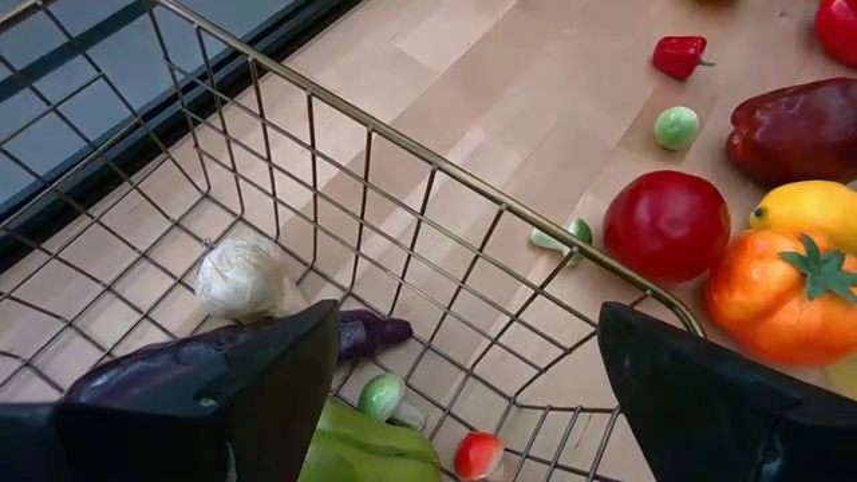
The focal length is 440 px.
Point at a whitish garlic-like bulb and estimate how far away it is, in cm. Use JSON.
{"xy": [245, 287], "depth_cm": 21.7}
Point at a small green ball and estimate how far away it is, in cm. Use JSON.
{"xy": [676, 125], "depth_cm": 31.5}
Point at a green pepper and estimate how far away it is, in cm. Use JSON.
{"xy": [364, 450], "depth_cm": 18.8}
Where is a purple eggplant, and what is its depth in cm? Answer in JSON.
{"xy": [370, 332], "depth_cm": 22.7}
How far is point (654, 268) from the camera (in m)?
0.247
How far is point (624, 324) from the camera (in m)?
0.095
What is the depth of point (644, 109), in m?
0.346
